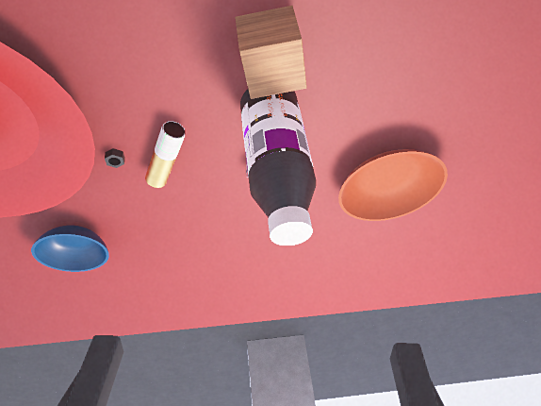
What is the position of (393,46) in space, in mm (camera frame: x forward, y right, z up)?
(366, 100, 127)

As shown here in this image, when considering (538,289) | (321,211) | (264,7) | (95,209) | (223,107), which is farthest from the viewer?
(538,289)

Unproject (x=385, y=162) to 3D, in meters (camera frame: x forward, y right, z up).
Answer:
(0.475, 0.121, 0.042)

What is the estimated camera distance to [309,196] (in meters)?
0.33

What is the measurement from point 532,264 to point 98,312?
0.68 m

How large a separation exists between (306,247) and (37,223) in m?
0.32

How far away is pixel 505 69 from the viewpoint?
1.308ft

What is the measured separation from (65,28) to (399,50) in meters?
0.26

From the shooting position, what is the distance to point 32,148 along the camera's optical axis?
40.3cm

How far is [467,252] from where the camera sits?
2.193 ft

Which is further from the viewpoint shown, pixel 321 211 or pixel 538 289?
pixel 538 289

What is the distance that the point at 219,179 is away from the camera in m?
0.47

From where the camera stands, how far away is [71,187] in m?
0.42

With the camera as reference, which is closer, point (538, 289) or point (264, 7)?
point (264, 7)

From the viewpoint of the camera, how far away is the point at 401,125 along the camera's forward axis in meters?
0.44

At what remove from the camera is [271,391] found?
2.77 meters

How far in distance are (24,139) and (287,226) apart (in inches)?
9.88
